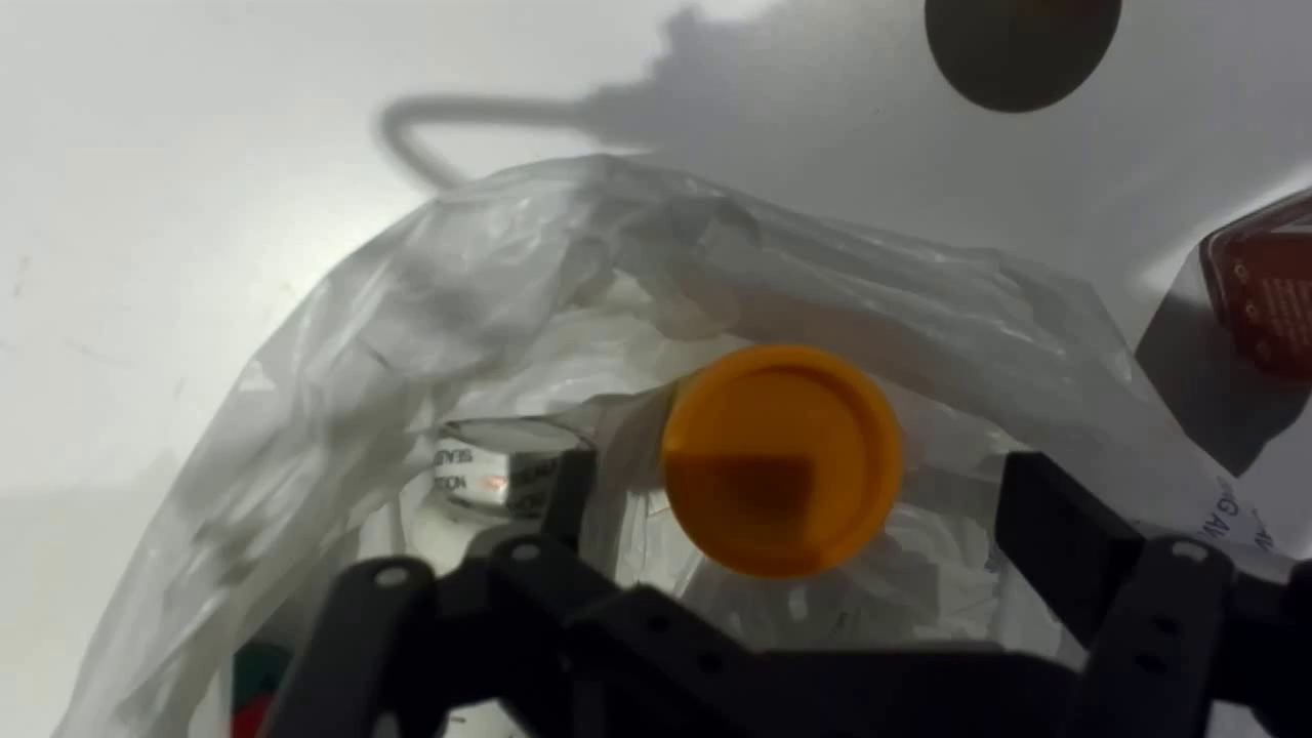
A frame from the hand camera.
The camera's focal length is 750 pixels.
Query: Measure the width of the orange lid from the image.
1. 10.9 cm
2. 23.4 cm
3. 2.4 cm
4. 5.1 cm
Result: 4.
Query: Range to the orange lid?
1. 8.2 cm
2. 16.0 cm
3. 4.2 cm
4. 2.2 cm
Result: 2.
